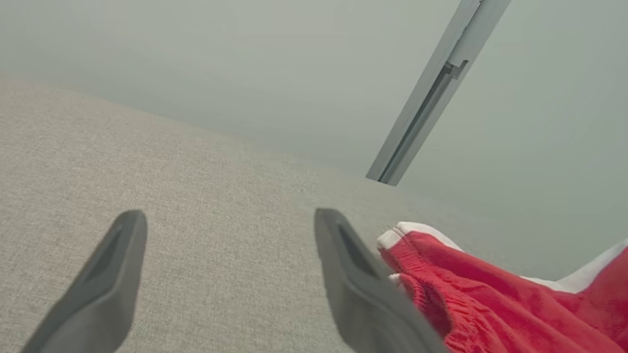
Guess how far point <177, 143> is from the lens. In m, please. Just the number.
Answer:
0.405
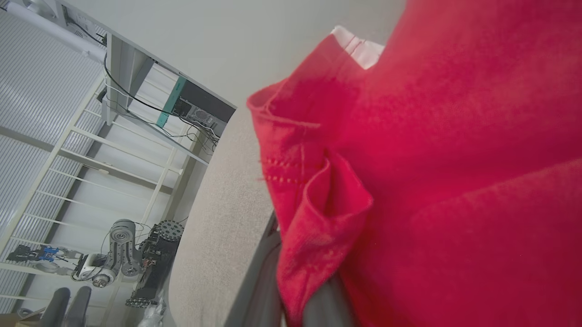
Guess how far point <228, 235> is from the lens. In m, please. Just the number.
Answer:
0.301
